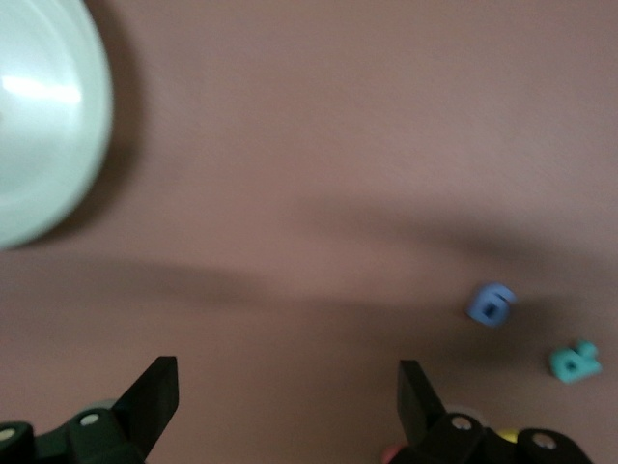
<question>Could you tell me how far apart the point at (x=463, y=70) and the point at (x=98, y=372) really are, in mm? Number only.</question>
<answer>343</answer>
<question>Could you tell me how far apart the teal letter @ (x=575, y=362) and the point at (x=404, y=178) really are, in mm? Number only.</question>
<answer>208</answer>
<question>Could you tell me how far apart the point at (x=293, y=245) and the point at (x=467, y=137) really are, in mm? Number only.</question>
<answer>146</answer>
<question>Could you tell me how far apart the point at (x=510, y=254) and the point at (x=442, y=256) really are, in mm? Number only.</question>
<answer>54</answer>
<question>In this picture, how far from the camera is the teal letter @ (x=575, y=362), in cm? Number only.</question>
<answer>30.0</answer>
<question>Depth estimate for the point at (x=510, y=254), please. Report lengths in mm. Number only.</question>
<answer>286</answer>
